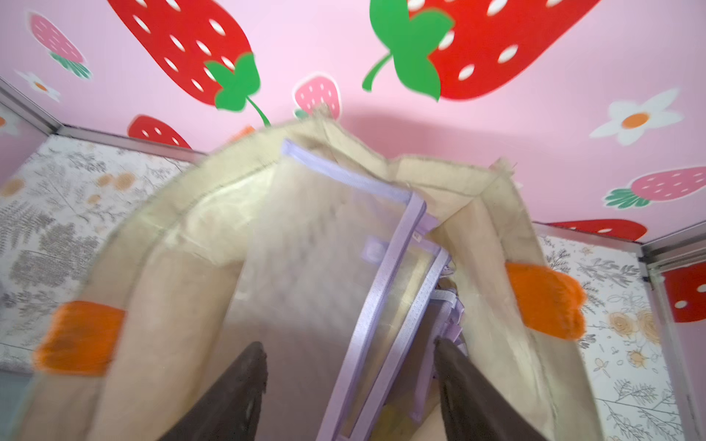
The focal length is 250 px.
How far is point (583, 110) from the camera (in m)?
0.256
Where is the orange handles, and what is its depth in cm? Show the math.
Pixel: (546, 301)
Opposite edges: (534, 329), (554, 270)
Apparent size = √((554 − 534)² + (329 − 270)²) = 62 px
True size ≈ 3.8 cm
Depth = focal length × true size / apparent size = 250 × 3.8 / 62 = 15.3 cm
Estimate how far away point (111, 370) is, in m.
0.149
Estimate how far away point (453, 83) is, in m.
0.266
